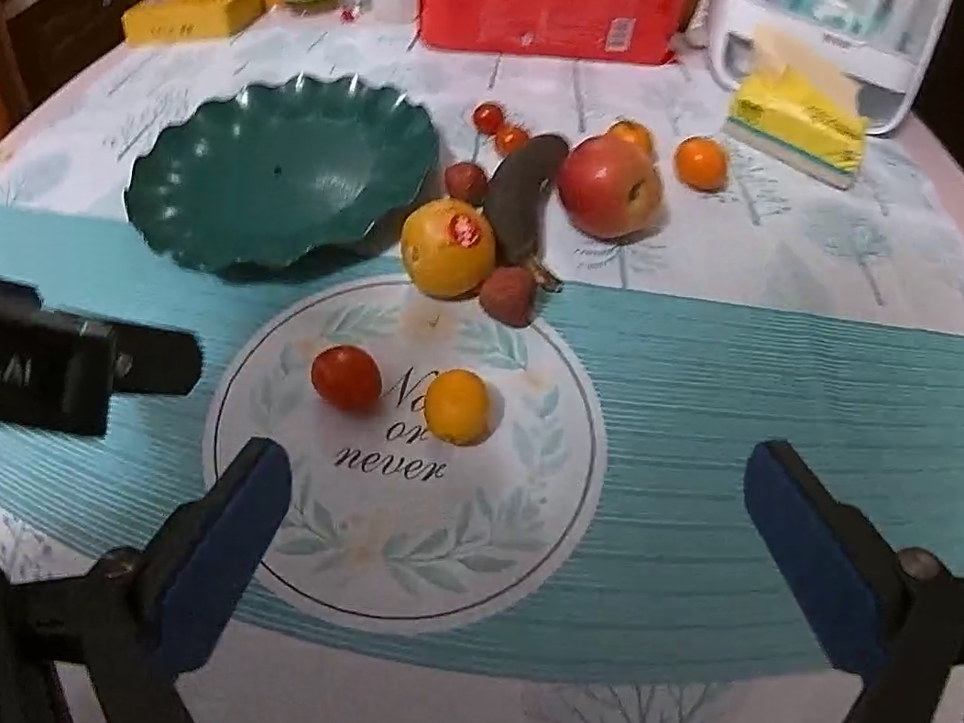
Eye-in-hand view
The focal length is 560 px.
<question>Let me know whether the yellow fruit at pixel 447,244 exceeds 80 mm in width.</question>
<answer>no</answer>
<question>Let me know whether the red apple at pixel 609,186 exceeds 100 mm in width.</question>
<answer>no</answer>
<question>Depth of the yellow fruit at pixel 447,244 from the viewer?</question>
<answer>29.4 cm.</answer>
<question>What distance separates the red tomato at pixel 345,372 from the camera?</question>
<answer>It's roughly 25.6 cm from the lens.</answer>
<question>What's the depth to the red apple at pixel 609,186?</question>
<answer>About 33.7 cm.</answer>
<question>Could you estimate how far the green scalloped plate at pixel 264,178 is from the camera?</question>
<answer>Maybe 38.1 cm.</answer>
